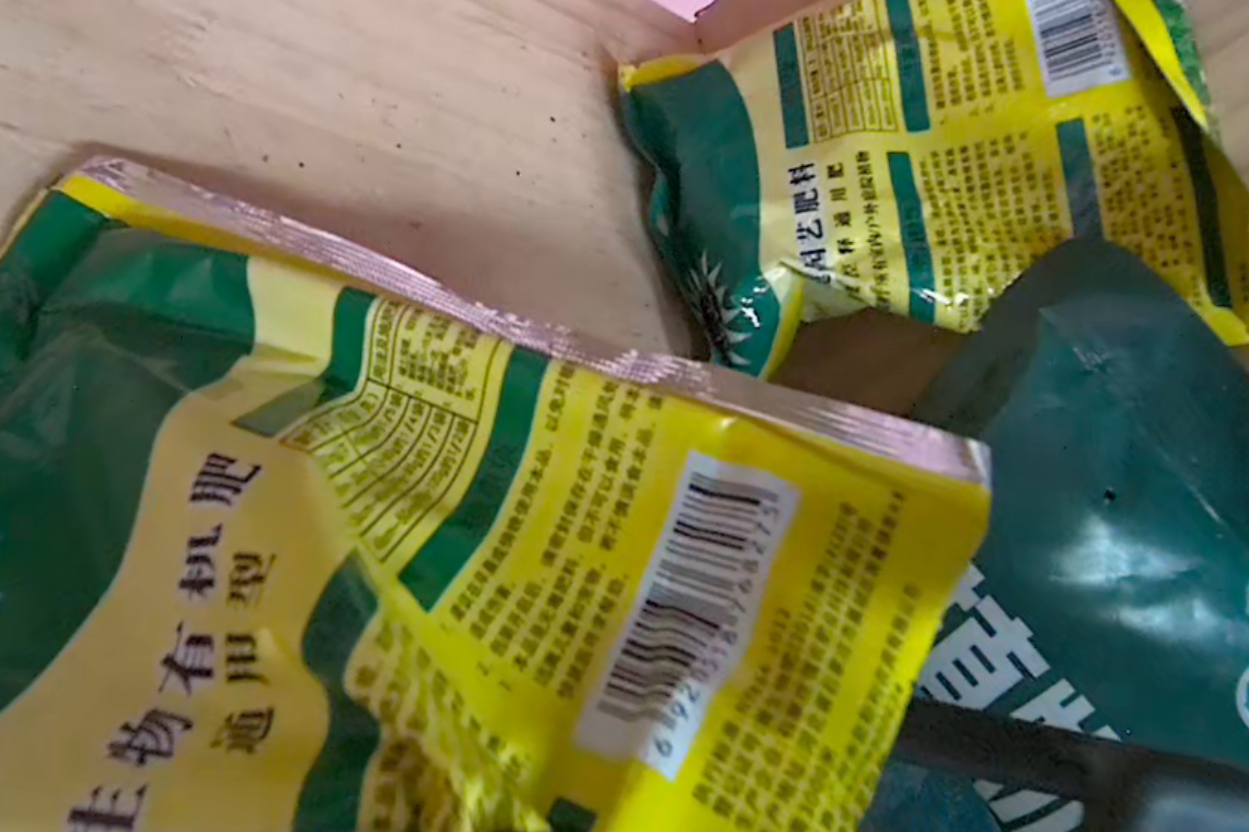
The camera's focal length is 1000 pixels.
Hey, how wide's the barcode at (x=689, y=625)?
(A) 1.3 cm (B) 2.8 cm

(A) 1.3 cm

